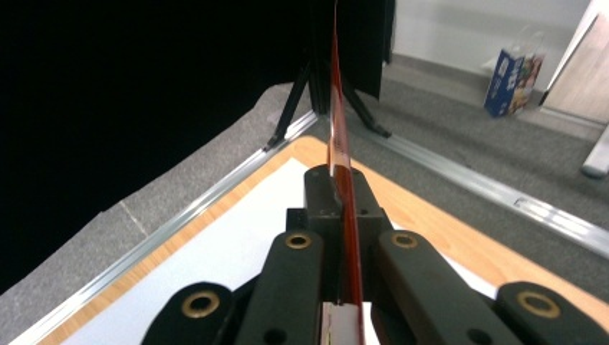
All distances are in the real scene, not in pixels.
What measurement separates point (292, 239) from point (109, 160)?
1193mm

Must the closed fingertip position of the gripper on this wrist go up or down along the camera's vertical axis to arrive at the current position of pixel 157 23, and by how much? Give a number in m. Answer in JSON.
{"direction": "up", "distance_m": 0.458}

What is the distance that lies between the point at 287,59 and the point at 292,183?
1153mm

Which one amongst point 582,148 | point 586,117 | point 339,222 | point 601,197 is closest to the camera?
point 339,222

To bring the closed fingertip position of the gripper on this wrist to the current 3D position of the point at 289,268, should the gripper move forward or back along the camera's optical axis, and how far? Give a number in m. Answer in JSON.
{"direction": "back", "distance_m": 0.049}

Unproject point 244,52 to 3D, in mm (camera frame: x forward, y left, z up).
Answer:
(1250, 234, 485)

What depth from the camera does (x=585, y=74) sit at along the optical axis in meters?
1.488

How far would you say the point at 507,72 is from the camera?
4.068 ft

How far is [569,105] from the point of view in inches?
53.83

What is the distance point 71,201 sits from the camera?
104.1 cm

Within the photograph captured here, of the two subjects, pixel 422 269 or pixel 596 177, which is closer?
pixel 422 269

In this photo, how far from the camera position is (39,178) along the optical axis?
926 mm

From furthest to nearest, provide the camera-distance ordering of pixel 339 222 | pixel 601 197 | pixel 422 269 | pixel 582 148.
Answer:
pixel 582 148 → pixel 601 197 → pixel 339 222 → pixel 422 269

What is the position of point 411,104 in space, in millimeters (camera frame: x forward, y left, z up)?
(1525, -531, 338)

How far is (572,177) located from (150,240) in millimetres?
1604

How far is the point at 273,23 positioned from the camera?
1.280m

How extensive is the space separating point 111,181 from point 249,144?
600mm

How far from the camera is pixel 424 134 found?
4.525ft

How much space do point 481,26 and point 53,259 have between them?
2.004 meters

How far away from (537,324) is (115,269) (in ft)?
4.459

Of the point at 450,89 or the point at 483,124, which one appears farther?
the point at 450,89

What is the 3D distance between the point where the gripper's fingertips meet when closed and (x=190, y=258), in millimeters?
339

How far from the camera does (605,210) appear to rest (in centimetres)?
103.2

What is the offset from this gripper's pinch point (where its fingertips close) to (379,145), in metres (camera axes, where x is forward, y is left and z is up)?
(1.257, -0.328, 0.128)

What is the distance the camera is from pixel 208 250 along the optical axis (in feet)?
1.317

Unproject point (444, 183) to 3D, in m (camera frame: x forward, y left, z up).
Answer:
(1.195, -0.544, -0.038)

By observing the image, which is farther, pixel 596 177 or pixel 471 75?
pixel 471 75
